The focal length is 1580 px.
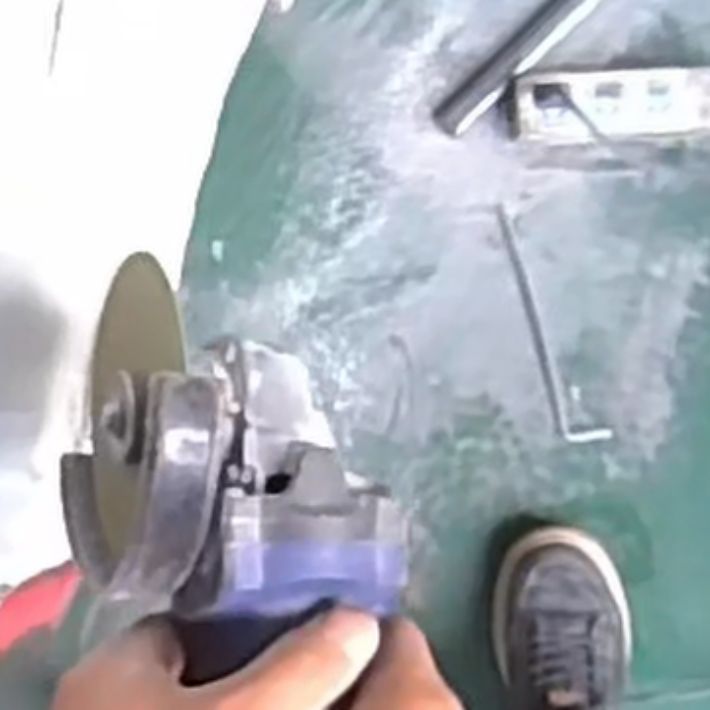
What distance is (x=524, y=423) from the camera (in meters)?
1.340

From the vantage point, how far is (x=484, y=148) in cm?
135.3

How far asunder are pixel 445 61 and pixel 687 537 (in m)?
0.449

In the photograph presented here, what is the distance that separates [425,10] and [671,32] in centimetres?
20.8

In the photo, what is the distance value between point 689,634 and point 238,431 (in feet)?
3.002

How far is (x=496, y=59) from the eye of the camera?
1361 mm

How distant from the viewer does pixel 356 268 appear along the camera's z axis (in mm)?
1352

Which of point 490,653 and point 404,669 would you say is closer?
point 404,669

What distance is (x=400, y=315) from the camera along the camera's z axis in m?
1.342

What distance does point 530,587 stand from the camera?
127.8 centimetres

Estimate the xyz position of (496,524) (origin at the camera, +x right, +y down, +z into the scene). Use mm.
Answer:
(119, 142, 1327)

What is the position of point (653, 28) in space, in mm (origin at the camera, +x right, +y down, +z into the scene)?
(250, -272, 1384)

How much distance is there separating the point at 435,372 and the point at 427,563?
16.0cm

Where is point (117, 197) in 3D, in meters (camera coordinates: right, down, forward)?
(-0.084, -0.055, 0.562)

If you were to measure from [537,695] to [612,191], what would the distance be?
420 millimetres

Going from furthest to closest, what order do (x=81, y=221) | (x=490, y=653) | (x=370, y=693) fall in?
(x=490, y=653)
(x=81, y=221)
(x=370, y=693)

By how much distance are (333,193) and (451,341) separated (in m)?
0.160

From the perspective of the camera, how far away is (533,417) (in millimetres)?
1341

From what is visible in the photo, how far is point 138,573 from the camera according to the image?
0.476 m

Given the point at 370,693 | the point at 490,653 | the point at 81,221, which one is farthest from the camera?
the point at 490,653

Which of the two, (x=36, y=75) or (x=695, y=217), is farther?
(x=695, y=217)

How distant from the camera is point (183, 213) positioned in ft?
1.947

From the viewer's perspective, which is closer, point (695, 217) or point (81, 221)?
point (81, 221)
